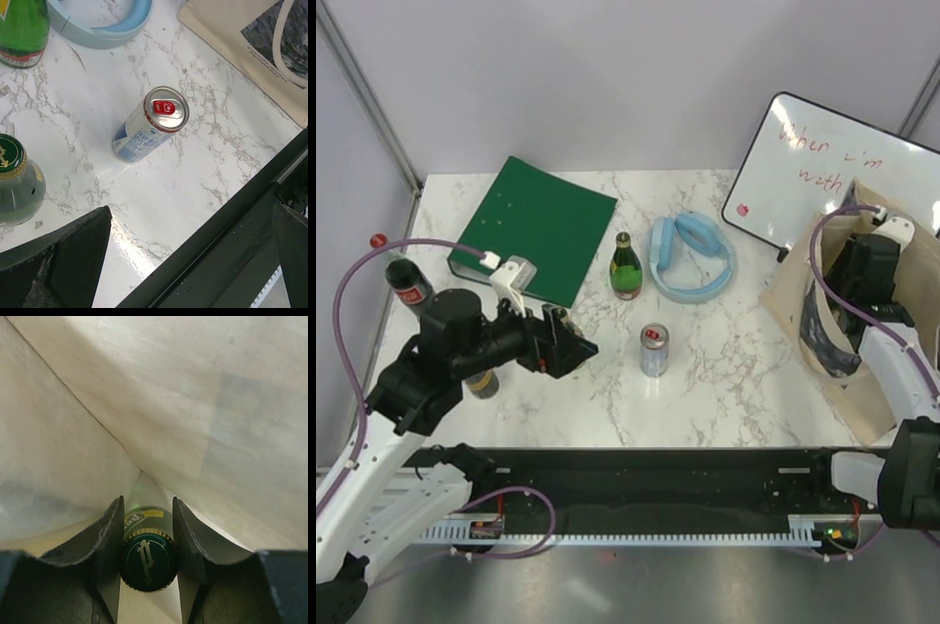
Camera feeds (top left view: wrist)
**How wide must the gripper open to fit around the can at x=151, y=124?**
4.8 centimetres.

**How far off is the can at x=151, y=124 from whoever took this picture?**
29.7 centimetres.

